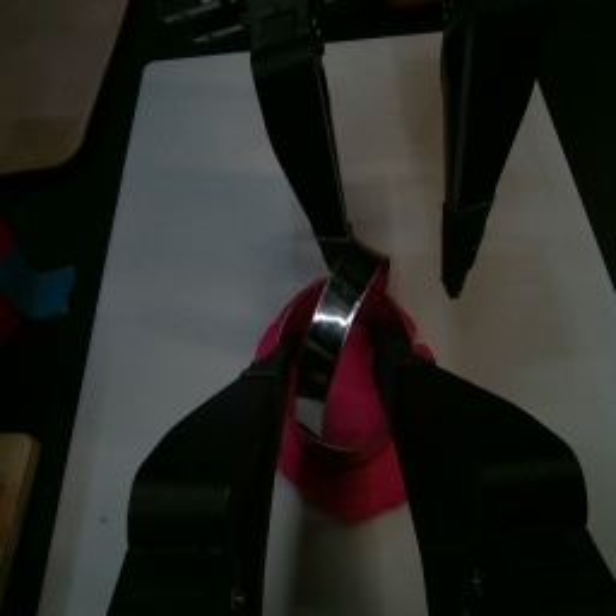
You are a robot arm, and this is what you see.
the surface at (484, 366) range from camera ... 0.17 meters
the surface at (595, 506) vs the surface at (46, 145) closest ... the surface at (595, 506)
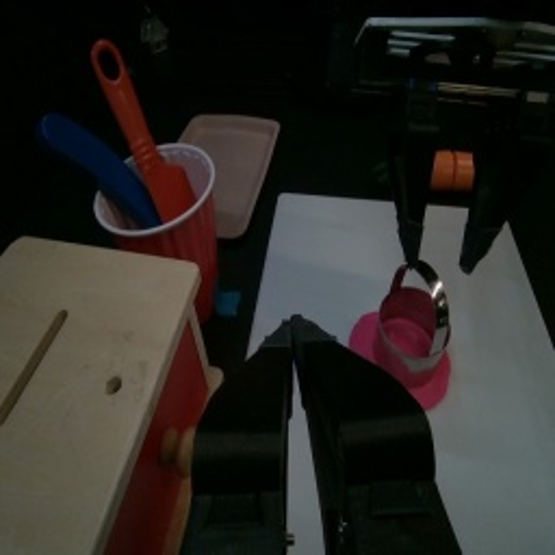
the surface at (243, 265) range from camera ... 0.37 meters
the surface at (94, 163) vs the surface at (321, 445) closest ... the surface at (321, 445)
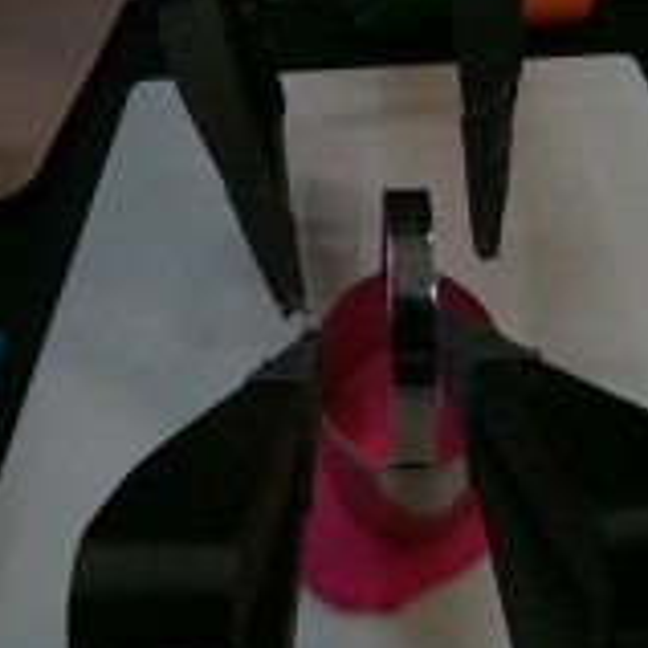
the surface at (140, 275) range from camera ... 0.27 meters
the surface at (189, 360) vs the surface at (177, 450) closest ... the surface at (177, 450)
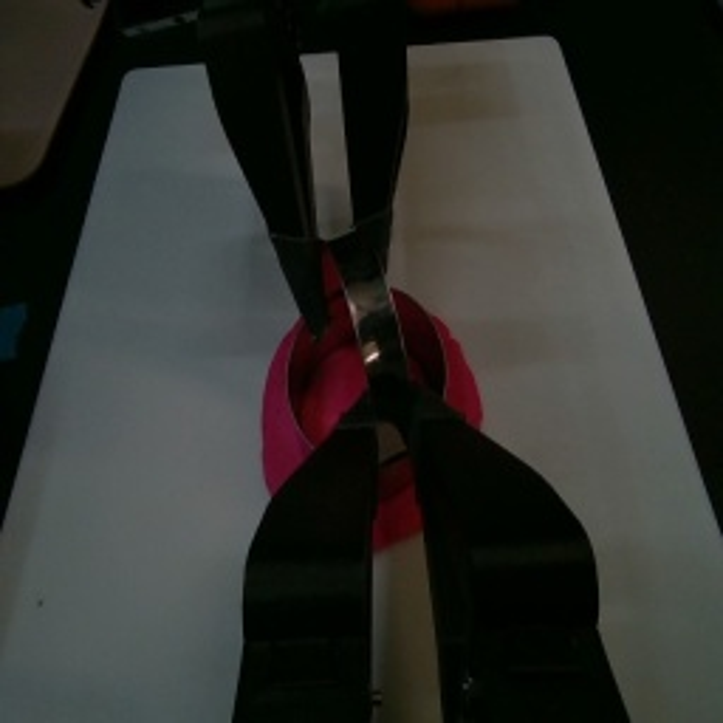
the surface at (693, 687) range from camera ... 0.13 meters
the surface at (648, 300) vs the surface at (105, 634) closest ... the surface at (105, 634)
